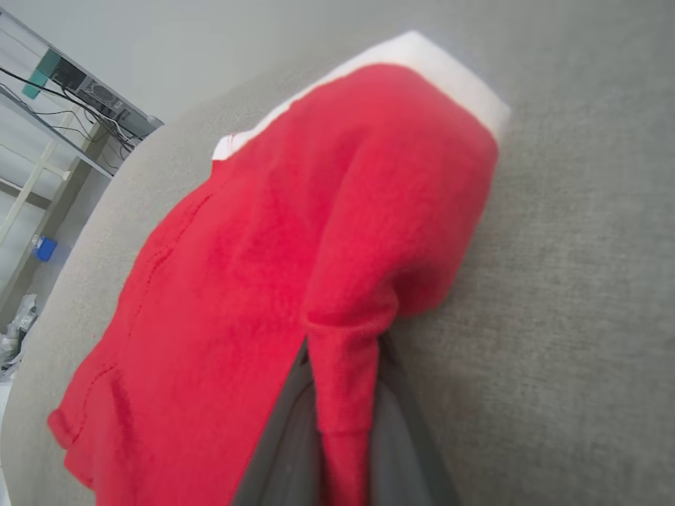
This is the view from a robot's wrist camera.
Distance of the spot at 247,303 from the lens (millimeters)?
128 millimeters
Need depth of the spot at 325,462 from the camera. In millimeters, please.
62 millimeters
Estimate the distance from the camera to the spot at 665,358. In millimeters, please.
71 millimeters
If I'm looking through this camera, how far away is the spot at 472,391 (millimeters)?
90 millimeters
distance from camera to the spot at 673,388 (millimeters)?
67 millimeters
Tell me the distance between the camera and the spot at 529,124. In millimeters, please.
120 millimeters
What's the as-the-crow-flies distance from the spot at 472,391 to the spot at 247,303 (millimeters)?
82 millimeters
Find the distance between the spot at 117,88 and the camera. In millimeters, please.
920 millimeters
